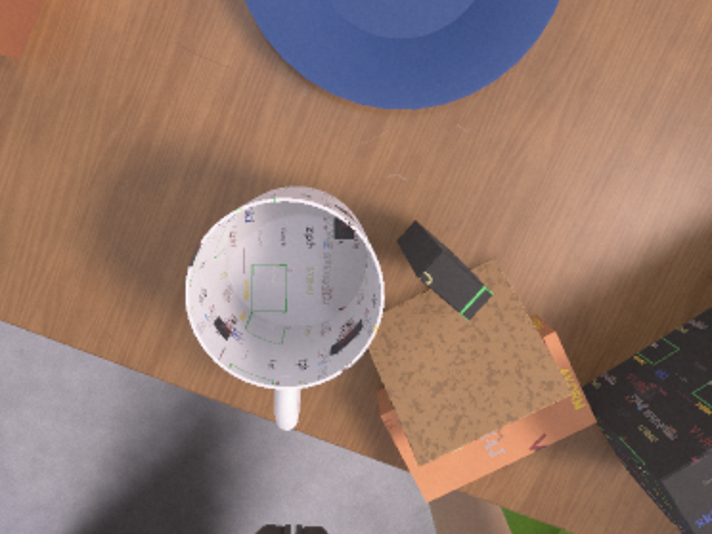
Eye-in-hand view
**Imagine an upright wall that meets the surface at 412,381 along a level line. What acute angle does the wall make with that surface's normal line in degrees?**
Approximately 35°

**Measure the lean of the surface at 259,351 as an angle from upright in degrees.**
Approximately 2°

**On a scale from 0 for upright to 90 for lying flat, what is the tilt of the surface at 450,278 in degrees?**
Approximately 90°

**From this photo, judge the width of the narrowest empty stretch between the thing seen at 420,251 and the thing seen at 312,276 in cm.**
Approximately 1.4 centimeters

